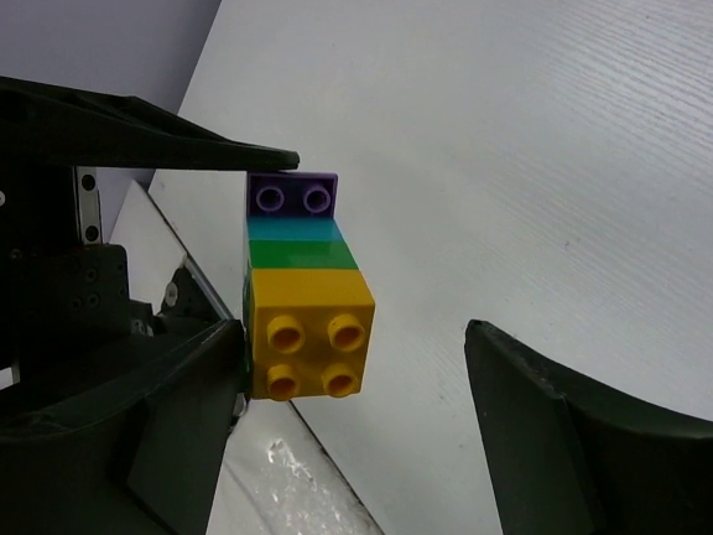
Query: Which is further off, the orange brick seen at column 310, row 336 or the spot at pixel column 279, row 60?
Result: That's the spot at pixel column 279, row 60.
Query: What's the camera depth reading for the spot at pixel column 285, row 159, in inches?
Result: The spot at pixel column 285, row 159 sits about 6.3 inches away.
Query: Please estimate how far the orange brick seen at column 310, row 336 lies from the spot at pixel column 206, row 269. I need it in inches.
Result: Close to 18.5 inches.
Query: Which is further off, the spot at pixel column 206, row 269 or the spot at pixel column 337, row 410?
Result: The spot at pixel column 206, row 269, by depth.
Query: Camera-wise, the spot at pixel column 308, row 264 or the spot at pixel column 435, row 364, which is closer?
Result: The spot at pixel column 308, row 264 sits closer.
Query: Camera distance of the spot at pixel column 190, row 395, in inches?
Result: The depth is 4.2 inches.
